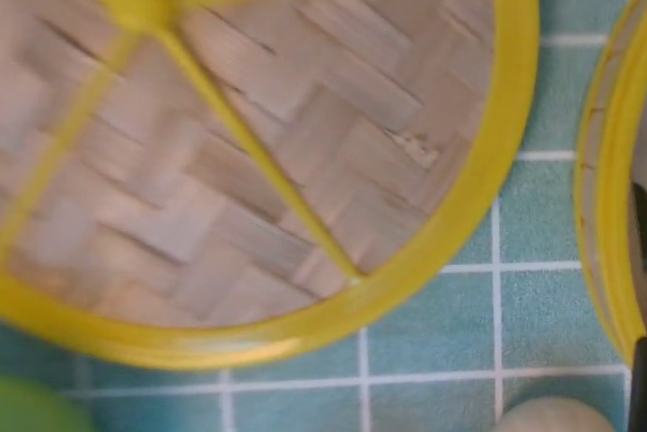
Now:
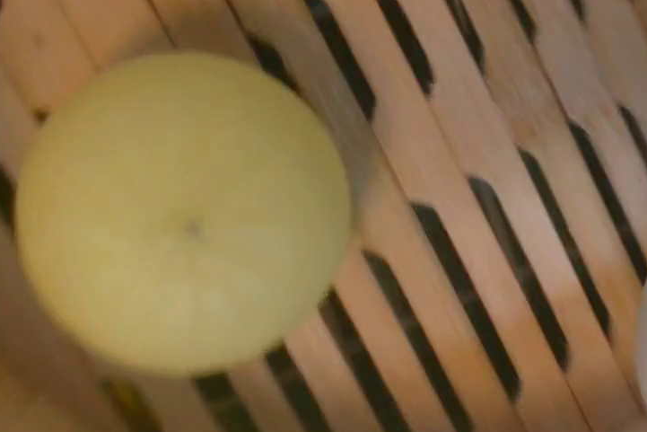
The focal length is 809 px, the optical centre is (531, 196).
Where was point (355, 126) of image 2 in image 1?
out of view
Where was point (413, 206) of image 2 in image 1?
out of view
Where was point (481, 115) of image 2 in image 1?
out of view
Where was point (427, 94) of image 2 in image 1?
out of view
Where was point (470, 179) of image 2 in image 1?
out of view
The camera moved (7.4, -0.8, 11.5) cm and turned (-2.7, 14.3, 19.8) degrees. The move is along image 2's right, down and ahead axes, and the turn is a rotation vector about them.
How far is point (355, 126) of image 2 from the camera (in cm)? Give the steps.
Same point in image 1: out of view, so can't triangulate
Depth by eye ≈ 18.8 cm
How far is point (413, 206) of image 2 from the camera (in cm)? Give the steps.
Same point in image 1: out of view, so can't triangulate
Depth by eye ≈ 19.6 cm
